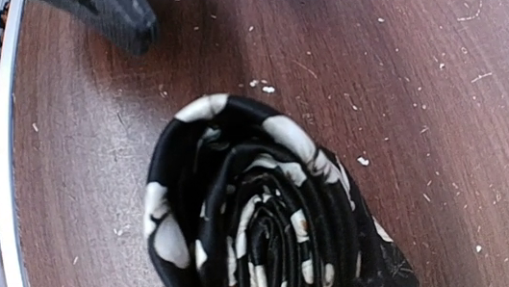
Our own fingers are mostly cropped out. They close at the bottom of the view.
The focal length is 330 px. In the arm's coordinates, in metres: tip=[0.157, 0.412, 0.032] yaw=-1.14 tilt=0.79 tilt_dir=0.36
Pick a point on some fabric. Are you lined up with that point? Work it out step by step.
Fabric: pixel (268, 247)
Going straight down, the gripper lands at: (268, 282)
Error right in the image ≈ -0.001 m
Error up in the image ≈ 0.013 m
Image right, in the arm's axes = (cos(yaw), sin(yaw)) = (cos(-1.14), sin(-1.14)) = (0.418, -0.909)
Image up, in the arm's axes = (-sin(yaw), cos(yaw)) = (0.909, 0.418)
Move = error right * image right + error up * image up = -0.001 * (0.418, -0.909) + 0.013 * (0.909, 0.418) = (0.011, 0.006) m
Goal = tip + move = (0.157, 0.412) + (0.011, 0.006) = (0.168, 0.418) m
Length of the move = sqrt(0.011^2 + 0.006^2) = 0.013 m
Lined up (within 0.02 m)? 0.013 < 0.02, so yes
